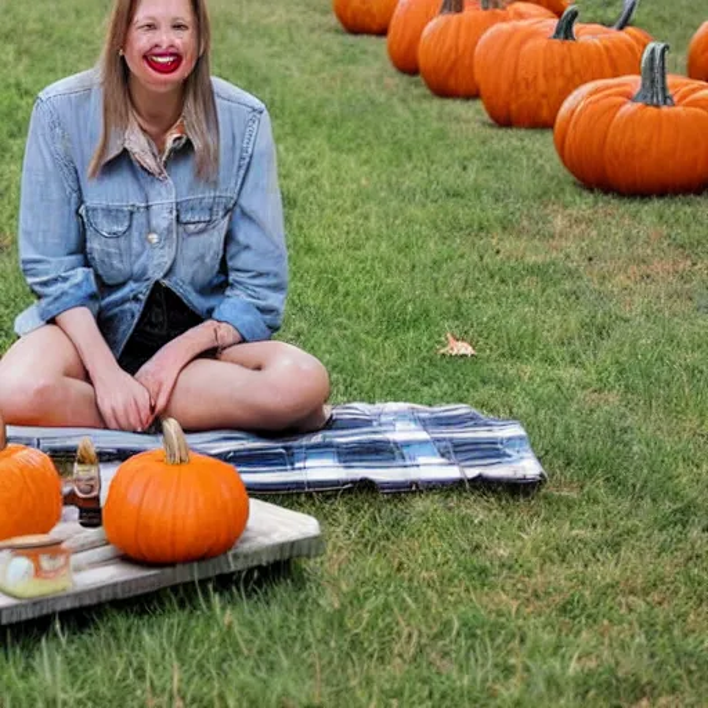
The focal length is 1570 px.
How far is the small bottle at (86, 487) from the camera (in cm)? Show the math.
Edges: (85, 437), (86, 526)
Actual span ≈ 18.6 cm
Span in the image = √((86 - 85)² + (526 - 437)²) = 89 px
Distance from the camera = focal length × actual span / span in the image = 1570 × 18.6 / 89 = 328.1 cm
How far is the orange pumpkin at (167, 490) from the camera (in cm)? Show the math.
Edges: (121, 463), (228, 550)
Actual span ≈ 27.2 cm
Span in the image = √((228 - 121)² + (550 - 463)²) = 138 px
Distance from the camera = focal length × actual span / span in the image = 1570 × 27.2 / 138 = 309.4 cm
